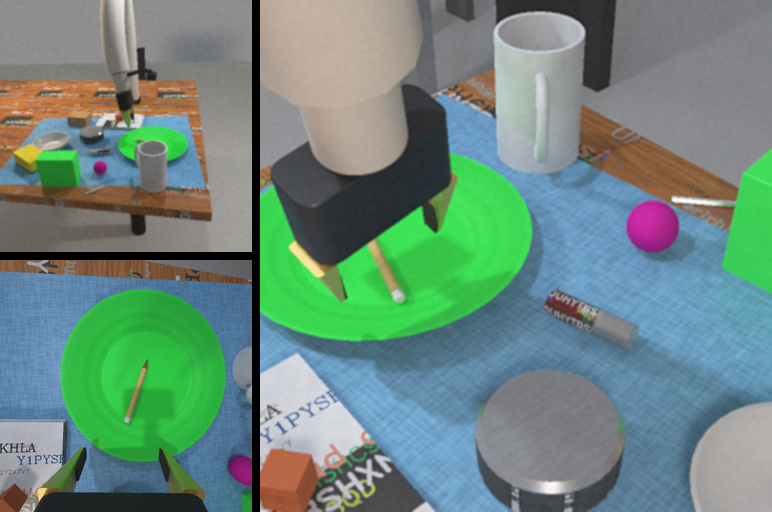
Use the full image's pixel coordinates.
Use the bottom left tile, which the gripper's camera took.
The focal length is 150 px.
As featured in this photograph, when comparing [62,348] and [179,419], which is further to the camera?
[179,419]

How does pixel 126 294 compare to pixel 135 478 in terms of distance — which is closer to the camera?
pixel 126 294

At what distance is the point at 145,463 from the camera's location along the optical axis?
0.719 ft

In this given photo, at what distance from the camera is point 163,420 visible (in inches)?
8.54

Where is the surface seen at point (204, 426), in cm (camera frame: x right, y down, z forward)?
(11.3, 5.8, 21.4)

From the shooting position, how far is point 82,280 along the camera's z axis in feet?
0.642

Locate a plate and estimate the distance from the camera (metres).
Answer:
(167, 383), 0.217 metres

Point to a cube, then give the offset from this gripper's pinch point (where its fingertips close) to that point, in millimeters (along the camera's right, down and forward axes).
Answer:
(8, 501), offset (-121, 57, 13)

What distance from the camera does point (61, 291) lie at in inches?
7.54

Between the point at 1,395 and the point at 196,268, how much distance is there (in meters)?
1.494

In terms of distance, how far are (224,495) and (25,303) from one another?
1.337 ft

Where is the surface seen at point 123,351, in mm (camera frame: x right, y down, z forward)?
(-4, -47, 204)

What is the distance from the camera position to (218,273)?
1178 mm

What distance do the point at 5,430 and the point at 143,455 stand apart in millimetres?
171

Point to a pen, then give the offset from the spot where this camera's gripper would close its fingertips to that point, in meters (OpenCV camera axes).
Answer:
(136,392), offset (0.017, -0.056, 0.054)

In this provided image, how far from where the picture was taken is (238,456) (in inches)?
9.06

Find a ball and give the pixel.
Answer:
(245, 470)

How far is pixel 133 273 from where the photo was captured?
0.682 feet

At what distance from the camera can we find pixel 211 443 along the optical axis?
0.238 m

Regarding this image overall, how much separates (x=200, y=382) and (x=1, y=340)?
0.882 feet

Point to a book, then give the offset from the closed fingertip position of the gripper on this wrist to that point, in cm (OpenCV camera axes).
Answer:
[6, 459], offset (-13.7, 2.1, 3.0)
